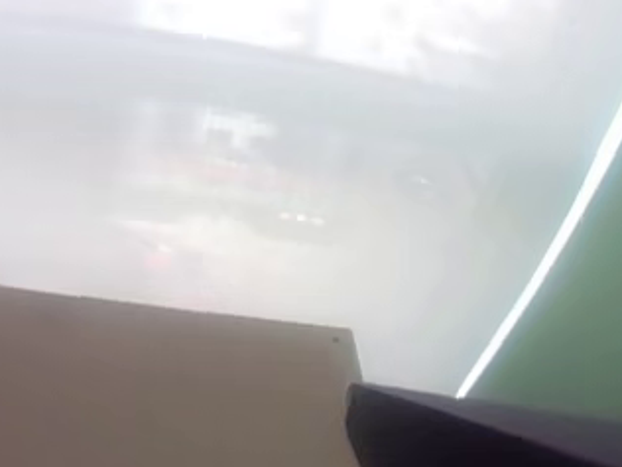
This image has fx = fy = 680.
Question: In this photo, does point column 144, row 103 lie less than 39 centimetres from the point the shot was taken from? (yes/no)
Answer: No

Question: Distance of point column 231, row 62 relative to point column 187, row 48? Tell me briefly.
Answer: I'd say 4.6 centimetres.

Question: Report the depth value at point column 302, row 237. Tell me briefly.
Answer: The camera is 82.2 centimetres from point column 302, row 237.

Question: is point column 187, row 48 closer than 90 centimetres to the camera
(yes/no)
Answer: Yes

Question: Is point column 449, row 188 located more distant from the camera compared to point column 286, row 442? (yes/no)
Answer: Yes

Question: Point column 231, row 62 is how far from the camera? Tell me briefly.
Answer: It's about 67.0 centimetres away.

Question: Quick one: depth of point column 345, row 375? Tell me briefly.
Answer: Maybe 68.7 centimetres.

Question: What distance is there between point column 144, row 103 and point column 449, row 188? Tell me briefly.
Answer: Estimated: 37.1 centimetres.

